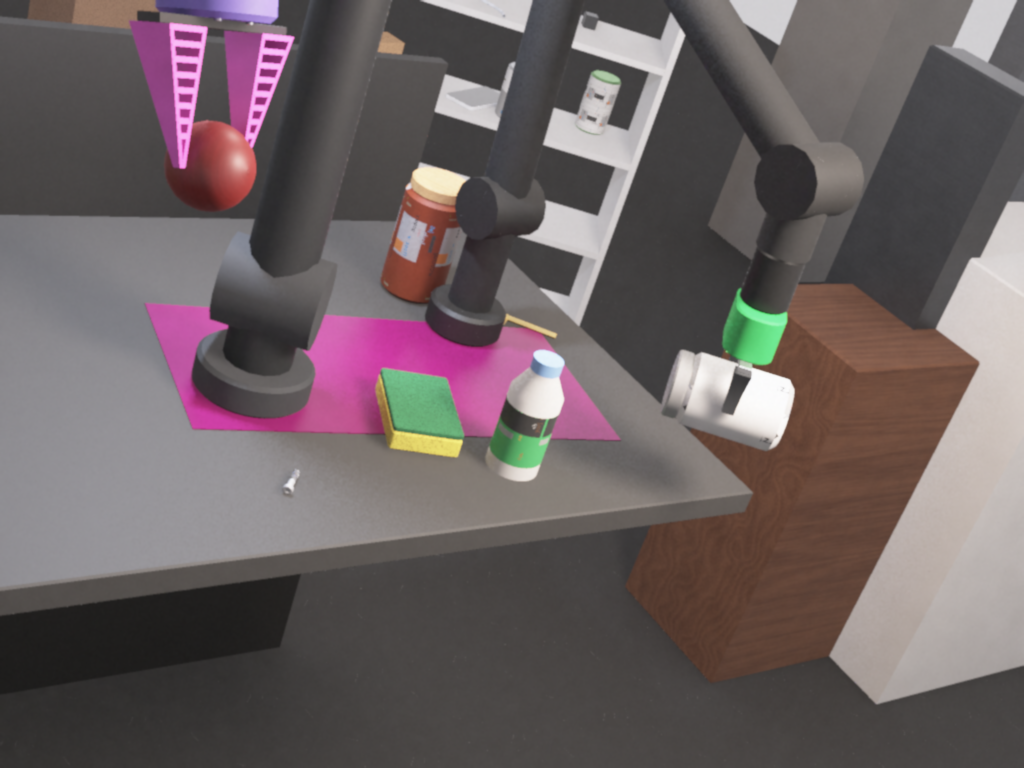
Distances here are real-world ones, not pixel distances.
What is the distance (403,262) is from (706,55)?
470 millimetres

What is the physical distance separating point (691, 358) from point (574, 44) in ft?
5.58

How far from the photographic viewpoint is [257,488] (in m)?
1.33

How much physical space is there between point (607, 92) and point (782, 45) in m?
1.56

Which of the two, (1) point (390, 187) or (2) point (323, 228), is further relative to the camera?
(1) point (390, 187)

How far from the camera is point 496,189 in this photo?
1594mm

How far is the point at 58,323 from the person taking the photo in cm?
146.6

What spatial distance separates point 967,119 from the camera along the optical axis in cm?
256.3

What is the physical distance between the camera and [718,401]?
4.647 feet

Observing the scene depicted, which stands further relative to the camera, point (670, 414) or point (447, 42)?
point (447, 42)

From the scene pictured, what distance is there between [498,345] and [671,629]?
1.30 meters

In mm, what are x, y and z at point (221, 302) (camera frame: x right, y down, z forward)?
(-266, -75, 1380)

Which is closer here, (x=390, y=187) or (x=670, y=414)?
(x=670, y=414)

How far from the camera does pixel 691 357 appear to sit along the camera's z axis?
1435mm

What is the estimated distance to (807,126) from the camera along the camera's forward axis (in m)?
1.35

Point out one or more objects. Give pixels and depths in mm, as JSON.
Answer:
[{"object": "bottle", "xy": [527, 419], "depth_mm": 1434}]

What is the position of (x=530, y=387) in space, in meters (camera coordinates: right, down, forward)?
(0.018, 0.003, 1.428)

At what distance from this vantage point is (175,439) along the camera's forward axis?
1.36 metres
